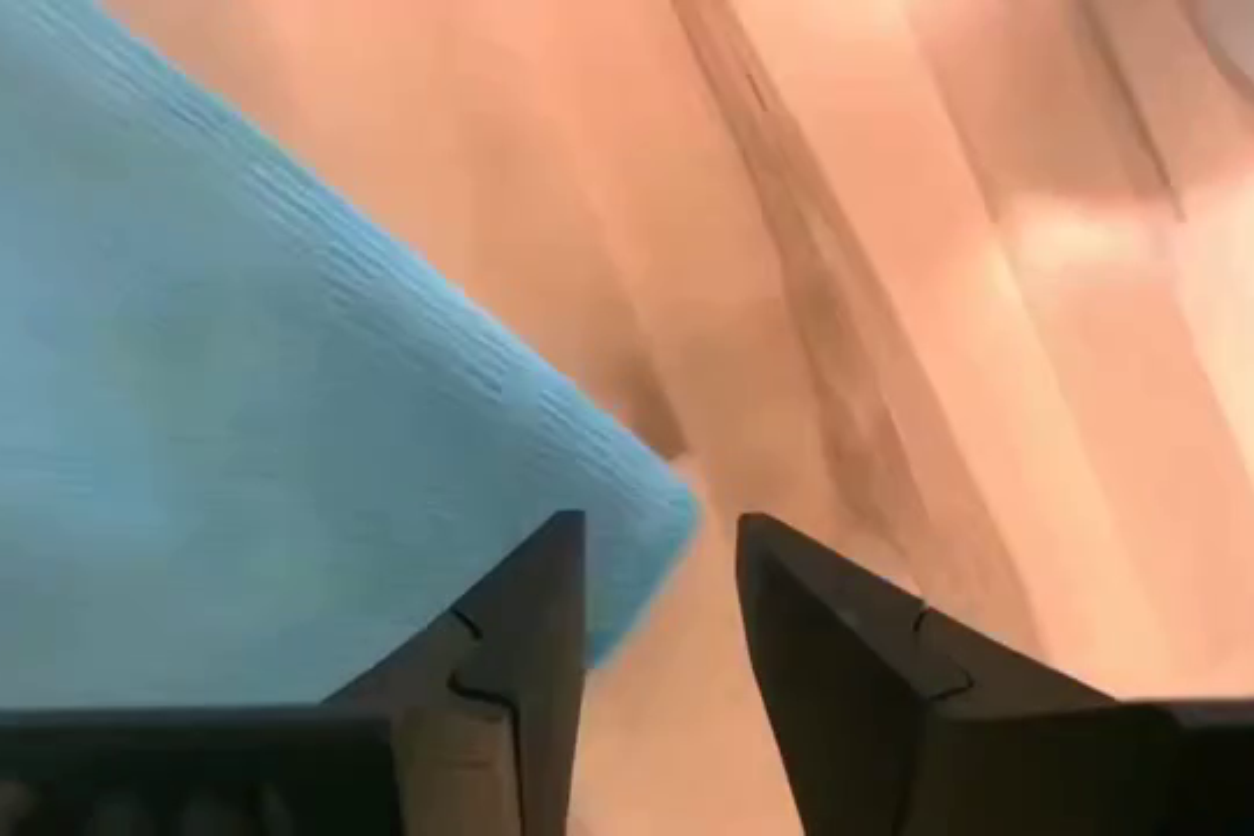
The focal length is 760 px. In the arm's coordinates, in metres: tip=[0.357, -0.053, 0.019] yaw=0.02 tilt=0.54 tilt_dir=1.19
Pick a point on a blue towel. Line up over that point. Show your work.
Blue towel: at (224, 442)
Where the gripper would land: (642, 543)
Gap right in the image: about -0.069 m
Gap up in the image: about 0.016 m
Image right, in the arm's axes = (cos(yaw), sin(yaw)) = (cos(0.02), sin(0.02)) = (1.000, 0.020)
Image up, in the arm's axes = (-sin(yaw), cos(yaw)) = (-0.020, 1.000)
Move = gap right * image right + gap up * image up = -0.069 * (1.000, 0.020) + 0.016 * (-0.020, 1.000) = (-0.069, 0.015) m
Goal = tip + move = (0.357, -0.053) + (-0.069, 0.015) = (0.288, -0.038) m
Length of the move = sqrt((-0.069)^2 + 0.015^2) = 0.071 m
Lined up already (within 0.02 m)? 0.071 >= 0.02, so no
